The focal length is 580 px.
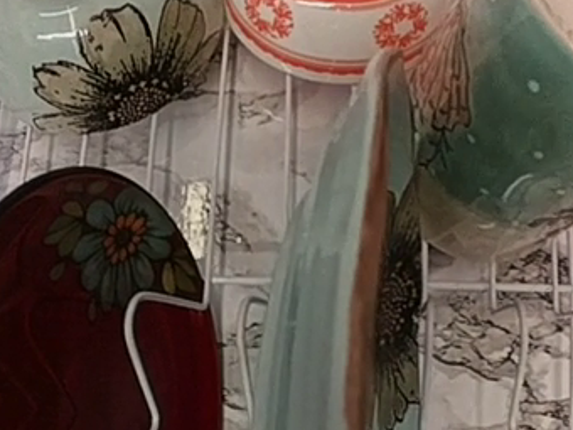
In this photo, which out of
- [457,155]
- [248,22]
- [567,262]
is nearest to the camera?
[457,155]

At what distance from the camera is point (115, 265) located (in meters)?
0.163

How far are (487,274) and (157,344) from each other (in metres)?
0.162

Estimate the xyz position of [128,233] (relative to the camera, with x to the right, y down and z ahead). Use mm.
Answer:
(-47, 5, 170)

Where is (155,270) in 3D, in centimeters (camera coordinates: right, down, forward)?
(-4.2, 1.7, 18.1)

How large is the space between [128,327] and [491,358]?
171 mm

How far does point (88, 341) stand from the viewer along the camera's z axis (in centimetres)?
15.0

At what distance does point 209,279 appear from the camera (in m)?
0.257

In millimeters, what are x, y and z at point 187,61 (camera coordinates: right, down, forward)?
(-42, -66, 240)

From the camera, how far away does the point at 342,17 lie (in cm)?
22.9

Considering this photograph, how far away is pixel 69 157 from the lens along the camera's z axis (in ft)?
0.891

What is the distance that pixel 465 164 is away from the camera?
0.611 ft

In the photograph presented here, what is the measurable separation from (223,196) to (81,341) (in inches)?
5.14

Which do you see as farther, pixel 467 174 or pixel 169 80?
pixel 169 80

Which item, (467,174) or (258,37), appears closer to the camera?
(467,174)

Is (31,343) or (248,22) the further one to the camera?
(248,22)

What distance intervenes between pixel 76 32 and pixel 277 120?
4.22 inches

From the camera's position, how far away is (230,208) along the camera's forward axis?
267mm

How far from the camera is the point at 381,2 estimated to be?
0.226m

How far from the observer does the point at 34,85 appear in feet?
0.721

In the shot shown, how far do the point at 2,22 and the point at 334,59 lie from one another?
0.461 feet

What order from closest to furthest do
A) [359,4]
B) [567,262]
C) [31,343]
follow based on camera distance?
[31,343]
[359,4]
[567,262]

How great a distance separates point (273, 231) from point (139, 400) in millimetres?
115
